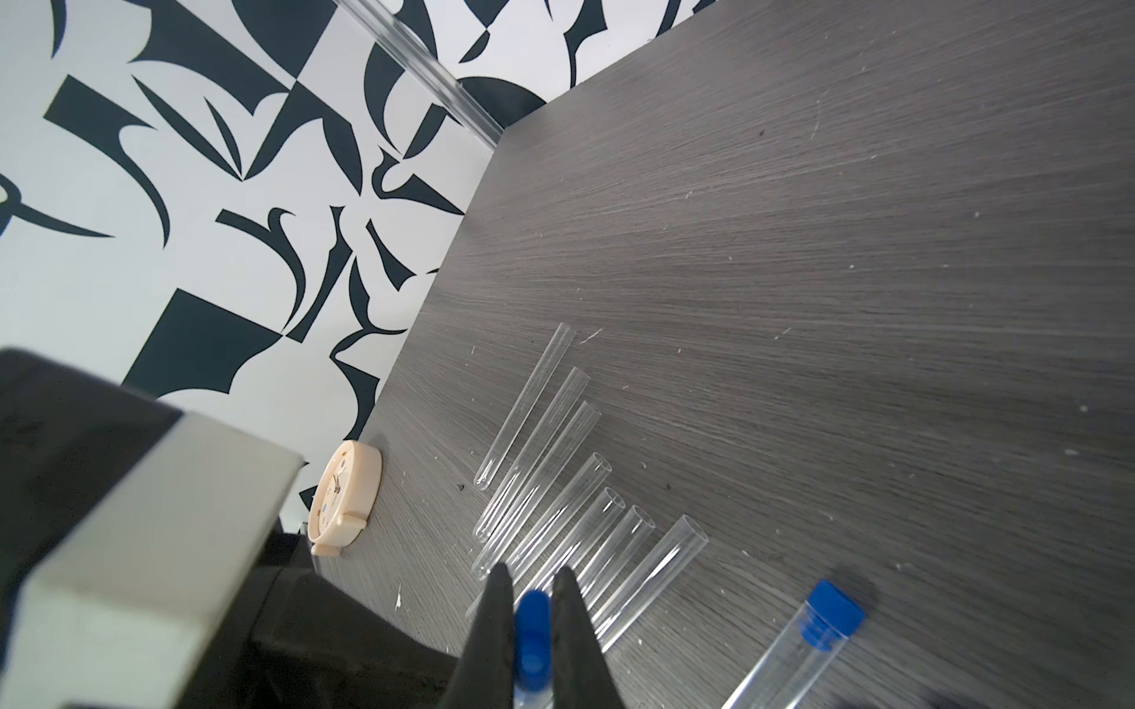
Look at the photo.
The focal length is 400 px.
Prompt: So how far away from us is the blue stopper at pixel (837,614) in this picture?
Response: 14.5 cm.

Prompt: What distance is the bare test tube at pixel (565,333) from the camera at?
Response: 35.3 cm.

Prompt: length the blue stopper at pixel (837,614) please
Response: 2.2 cm.

